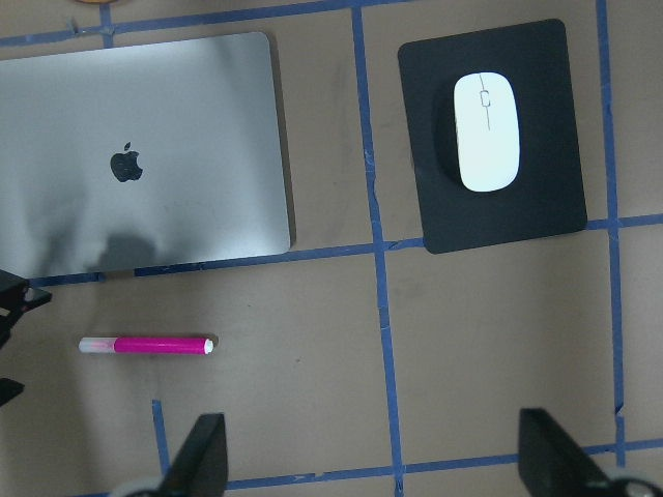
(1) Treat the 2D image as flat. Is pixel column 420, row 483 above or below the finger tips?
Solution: Below.
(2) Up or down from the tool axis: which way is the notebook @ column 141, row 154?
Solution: Up.
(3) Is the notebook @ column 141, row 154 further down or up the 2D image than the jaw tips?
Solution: Up.
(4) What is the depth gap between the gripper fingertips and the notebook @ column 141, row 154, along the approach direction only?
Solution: 0.328 m.
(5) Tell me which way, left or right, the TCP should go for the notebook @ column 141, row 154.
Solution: Left.
